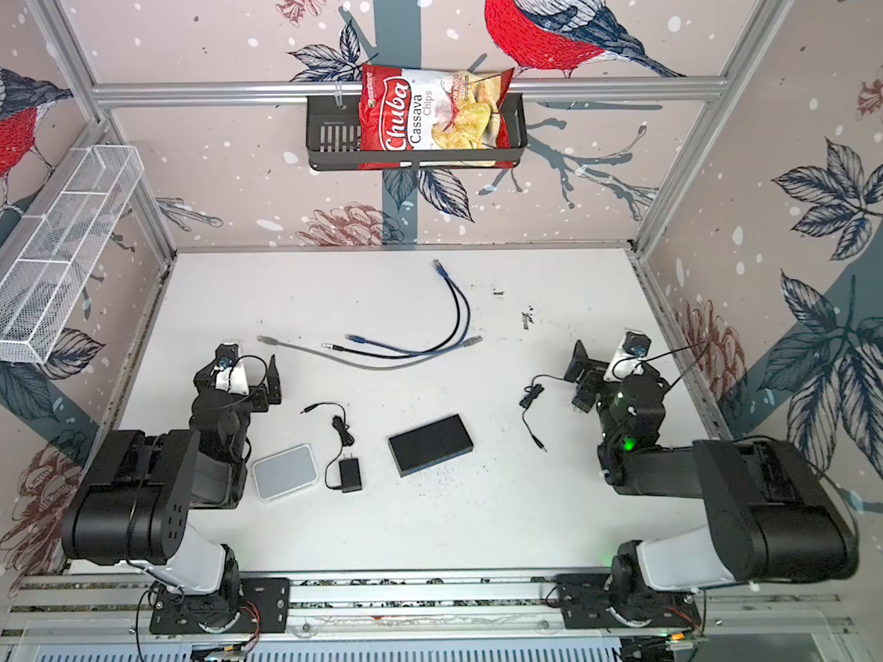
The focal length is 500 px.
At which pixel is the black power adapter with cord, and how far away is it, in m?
(349, 467), 0.866 m
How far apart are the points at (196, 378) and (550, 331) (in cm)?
73.4
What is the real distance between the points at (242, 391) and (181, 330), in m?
0.354
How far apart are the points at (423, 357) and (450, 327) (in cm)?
10.4
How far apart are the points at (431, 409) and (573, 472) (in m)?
0.273
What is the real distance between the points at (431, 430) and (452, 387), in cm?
11.1
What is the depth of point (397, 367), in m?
1.019
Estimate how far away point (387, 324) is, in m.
1.094
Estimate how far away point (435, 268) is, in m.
1.198
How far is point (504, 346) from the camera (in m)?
1.061
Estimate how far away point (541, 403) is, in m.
0.969
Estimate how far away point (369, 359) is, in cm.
103.0
